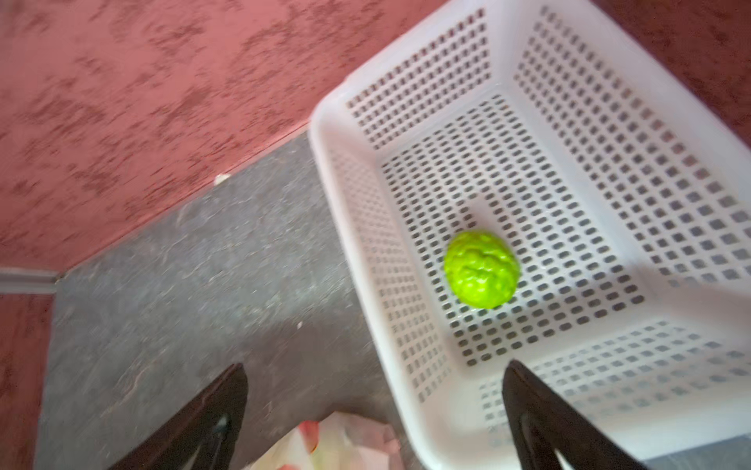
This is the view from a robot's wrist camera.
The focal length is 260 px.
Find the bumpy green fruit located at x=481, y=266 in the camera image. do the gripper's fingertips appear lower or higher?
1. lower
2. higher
1.
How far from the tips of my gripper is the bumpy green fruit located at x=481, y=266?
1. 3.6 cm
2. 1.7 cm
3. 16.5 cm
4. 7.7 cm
3.
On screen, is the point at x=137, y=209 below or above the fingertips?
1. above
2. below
1.
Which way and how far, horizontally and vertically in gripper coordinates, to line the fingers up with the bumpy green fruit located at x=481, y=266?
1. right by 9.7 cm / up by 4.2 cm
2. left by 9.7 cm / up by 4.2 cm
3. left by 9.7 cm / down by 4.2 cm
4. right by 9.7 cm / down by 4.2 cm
4.
